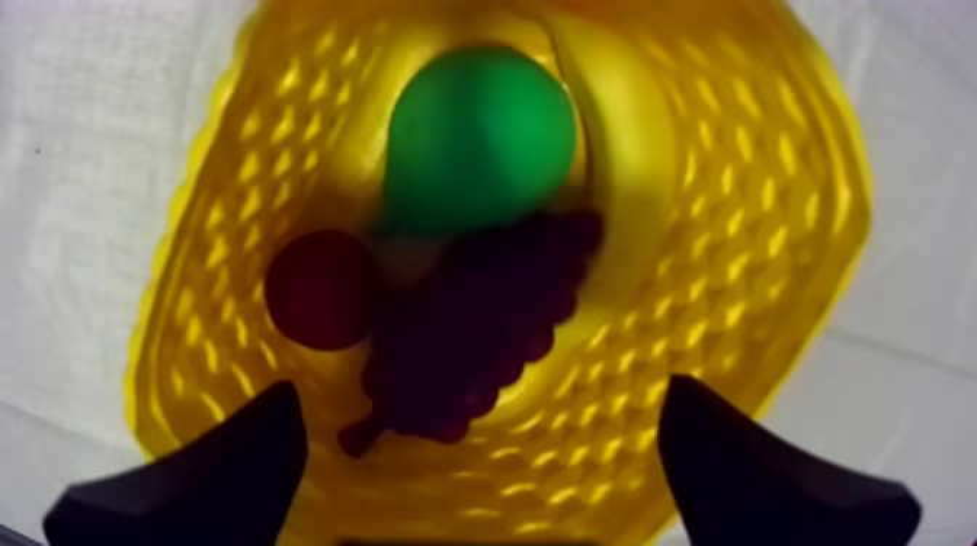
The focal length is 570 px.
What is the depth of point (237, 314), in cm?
18.2
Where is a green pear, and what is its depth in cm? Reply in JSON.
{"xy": [473, 137], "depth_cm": 17.5}
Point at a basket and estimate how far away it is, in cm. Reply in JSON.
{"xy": [726, 218], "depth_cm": 20.5}
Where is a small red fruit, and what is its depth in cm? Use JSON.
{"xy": [320, 288], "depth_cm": 19.7}
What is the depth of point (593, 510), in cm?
20.5
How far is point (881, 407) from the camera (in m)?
0.306
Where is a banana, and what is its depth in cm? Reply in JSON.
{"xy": [618, 122], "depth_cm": 21.1}
